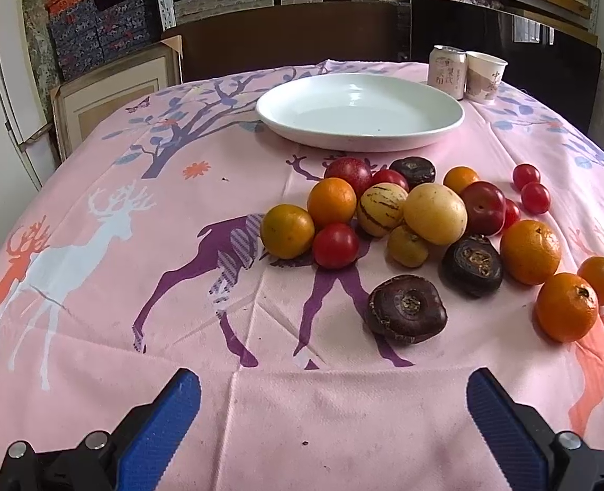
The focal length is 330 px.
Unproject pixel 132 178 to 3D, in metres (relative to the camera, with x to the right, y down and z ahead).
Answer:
(-0.203, -0.084, 0.347)

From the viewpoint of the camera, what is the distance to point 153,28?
1.033 meters

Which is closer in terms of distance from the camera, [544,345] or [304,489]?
[304,489]

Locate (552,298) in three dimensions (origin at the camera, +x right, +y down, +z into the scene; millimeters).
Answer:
(149, 28, 150)

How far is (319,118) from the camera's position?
397 millimetres

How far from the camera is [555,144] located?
339mm

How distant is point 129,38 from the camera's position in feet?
3.430

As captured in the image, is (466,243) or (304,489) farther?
(466,243)

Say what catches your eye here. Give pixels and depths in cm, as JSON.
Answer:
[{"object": "dark flat fruit", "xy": [405, 309], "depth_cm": 16.7}]

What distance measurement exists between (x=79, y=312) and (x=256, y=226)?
0.161 m

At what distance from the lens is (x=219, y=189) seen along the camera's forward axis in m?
0.303

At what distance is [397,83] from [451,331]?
40.8 cm

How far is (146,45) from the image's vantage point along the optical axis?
108.5 centimetres

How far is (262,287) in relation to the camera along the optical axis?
21.3 cm

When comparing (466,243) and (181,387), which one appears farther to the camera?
(466,243)

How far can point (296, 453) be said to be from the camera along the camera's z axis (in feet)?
0.434

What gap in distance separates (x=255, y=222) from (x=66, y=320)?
0.581 feet

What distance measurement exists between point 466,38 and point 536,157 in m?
2.707
